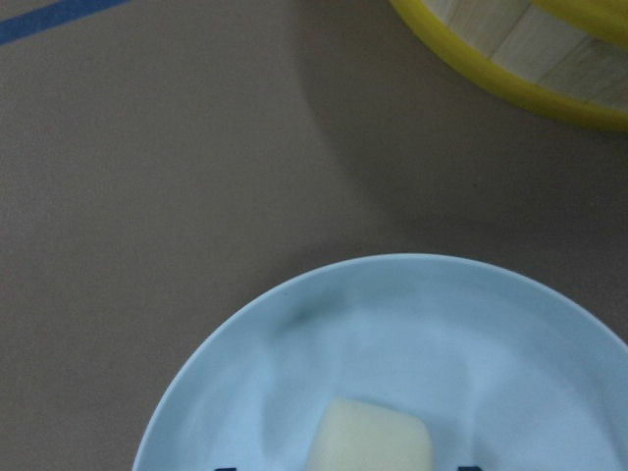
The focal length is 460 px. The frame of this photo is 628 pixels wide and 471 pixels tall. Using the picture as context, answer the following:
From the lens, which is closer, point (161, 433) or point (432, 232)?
point (161, 433)

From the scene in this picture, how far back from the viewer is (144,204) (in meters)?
0.177

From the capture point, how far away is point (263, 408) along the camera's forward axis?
16.5 centimetres

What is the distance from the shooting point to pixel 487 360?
16.2 cm

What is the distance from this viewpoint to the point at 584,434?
157 mm

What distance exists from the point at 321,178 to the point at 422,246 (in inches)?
1.82

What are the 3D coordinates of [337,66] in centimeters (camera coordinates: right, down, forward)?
(0.9, -6.7, 17.7)

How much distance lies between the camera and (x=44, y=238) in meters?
0.178

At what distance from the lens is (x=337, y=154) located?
17.5 cm

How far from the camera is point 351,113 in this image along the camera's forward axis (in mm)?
175

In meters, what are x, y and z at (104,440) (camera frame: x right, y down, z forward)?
(-0.079, 0.077, 0.171)

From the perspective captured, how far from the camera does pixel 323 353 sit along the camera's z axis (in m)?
0.165

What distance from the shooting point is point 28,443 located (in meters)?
0.173

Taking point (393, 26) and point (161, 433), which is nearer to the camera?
point (161, 433)

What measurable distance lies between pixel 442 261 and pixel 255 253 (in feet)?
0.225

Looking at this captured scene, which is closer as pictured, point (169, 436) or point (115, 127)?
point (169, 436)

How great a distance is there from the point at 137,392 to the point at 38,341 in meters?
0.044

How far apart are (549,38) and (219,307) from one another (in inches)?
5.51

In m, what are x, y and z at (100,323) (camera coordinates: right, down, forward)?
(-0.082, 0.033, 0.174)

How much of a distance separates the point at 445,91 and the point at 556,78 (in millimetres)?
40

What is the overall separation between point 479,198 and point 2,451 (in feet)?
0.674
